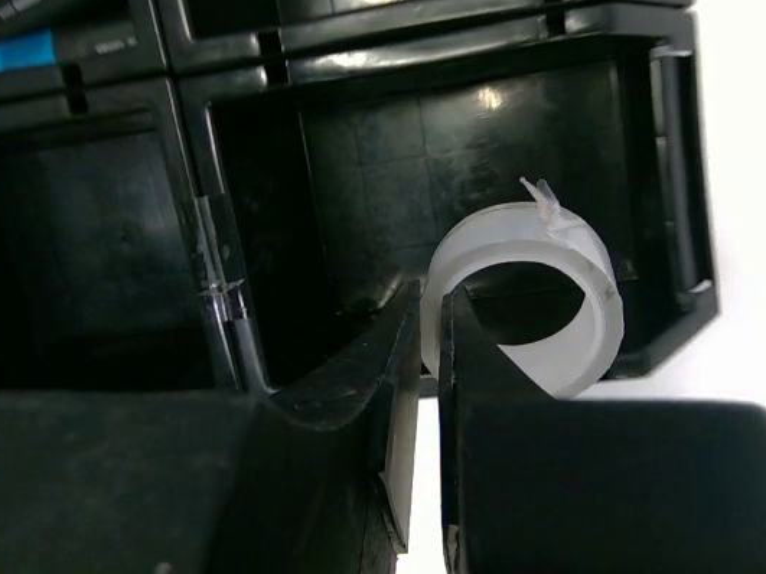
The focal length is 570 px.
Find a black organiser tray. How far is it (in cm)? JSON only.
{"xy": [342, 162], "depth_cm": 26.0}
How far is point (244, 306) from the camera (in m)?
0.20
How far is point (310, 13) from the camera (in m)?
0.25
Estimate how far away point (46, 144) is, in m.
0.27
